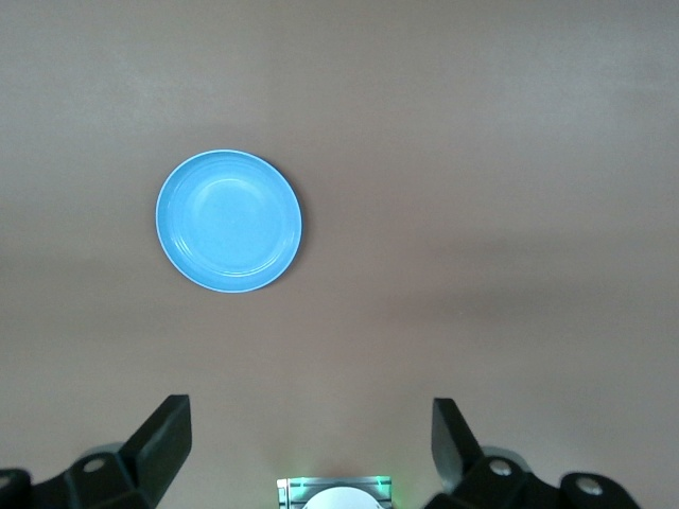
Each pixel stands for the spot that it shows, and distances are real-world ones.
The direct distance between the spot at (x=190, y=372) and the spot at (x=547, y=194) works out to 23.6 in.
The spot at (x=190, y=372) appears at a camera distance of 25.2 in.
From the lens, the spot at (x=477, y=223) is about 23.3 in away.
The camera is separated from the spot at (x=373, y=23) by 20.7 in.
The distance between the camera and the spot at (x=422, y=380) comes out to 25.7 in.
The distance between the lens and the spot at (x=250, y=45) is 20.8 in.
In camera coordinates, the spot at (x=637, y=241) has a depth of 23.8 in.
